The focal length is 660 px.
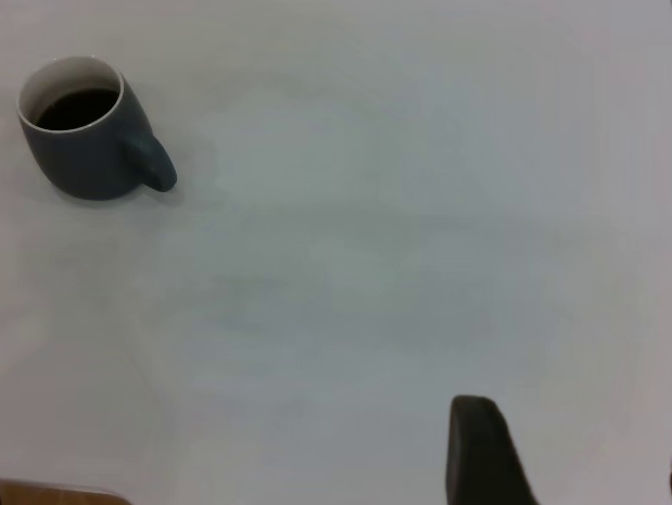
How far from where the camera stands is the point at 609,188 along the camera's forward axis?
60.4 centimetres

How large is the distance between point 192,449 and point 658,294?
39.2 cm

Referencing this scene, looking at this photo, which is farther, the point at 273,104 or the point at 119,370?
the point at 273,104

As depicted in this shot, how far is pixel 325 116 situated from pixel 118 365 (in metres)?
0.295

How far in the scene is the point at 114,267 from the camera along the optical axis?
0.546 meters

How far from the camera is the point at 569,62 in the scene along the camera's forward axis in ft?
2.229

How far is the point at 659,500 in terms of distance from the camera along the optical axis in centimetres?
47.1

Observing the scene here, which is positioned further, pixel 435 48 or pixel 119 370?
pixel 435 48

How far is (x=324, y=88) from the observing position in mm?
650

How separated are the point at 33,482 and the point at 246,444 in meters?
0.150

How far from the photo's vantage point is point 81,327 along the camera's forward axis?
0.519 metres

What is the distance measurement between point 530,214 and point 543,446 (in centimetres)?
20.3

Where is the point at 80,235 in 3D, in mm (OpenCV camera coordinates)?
(-216, -15, 560)

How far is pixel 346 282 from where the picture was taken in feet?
1.793

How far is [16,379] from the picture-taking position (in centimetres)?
49.7

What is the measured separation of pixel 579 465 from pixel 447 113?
0.335 meters

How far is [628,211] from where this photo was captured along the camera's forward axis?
593 millimetres

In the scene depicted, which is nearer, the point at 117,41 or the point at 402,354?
the point at 402,354

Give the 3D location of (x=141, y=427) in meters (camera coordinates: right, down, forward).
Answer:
(-0.142, 0.128, 0.483)

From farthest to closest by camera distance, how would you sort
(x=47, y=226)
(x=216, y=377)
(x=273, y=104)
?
1. (x=273, y=104)
2. (x=47, y=226)
3. (x=216, y=377)

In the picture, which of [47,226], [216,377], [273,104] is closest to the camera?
[216,377]

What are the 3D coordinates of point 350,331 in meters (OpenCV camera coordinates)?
(0.011, 0.063, 0.525)

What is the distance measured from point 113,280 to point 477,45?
0.429 meters
